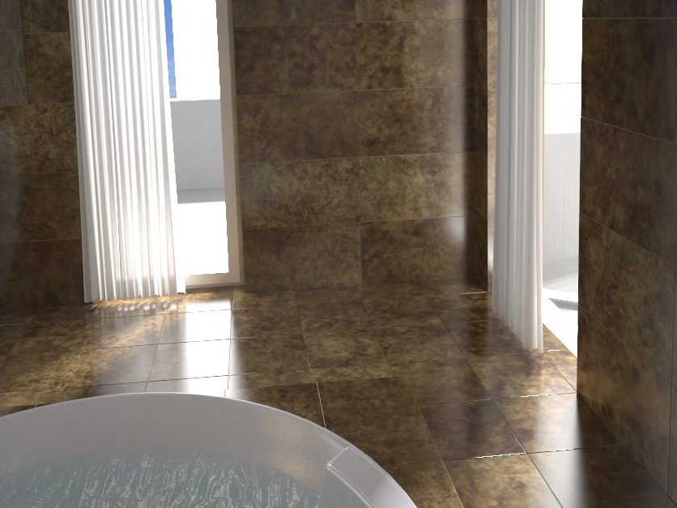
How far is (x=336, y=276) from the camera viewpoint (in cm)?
392

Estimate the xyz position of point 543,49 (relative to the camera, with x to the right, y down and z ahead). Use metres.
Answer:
(1.02, -1.00, 3.37)

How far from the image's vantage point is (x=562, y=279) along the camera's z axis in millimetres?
3714

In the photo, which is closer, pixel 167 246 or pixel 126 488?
pixel 126 488

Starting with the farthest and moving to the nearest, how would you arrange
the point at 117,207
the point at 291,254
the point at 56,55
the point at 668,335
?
the point at 291,254, the point at 117,207, the point at 56,55, the point at 668,335

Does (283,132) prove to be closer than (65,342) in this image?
No

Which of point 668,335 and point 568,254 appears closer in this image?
point 668,335

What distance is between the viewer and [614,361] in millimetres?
2563

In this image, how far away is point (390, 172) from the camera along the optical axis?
3767 millimetres

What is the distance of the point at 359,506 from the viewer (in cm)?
203

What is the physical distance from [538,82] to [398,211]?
4.10 feet

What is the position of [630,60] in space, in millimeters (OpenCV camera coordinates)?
(922, -604, 2168)

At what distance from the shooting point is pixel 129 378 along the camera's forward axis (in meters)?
3.05

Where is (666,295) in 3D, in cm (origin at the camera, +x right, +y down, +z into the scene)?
(97, 11, 218)

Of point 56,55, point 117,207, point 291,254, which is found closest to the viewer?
point 56,55

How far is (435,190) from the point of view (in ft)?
12.6

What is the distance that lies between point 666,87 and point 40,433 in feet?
7.31

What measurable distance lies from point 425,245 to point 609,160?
5.32ft

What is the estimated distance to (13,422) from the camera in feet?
7.86

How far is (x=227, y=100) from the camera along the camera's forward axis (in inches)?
143

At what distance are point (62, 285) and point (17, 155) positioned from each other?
0.73m

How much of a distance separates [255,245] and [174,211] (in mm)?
466

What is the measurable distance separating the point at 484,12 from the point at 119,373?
2.39 metres
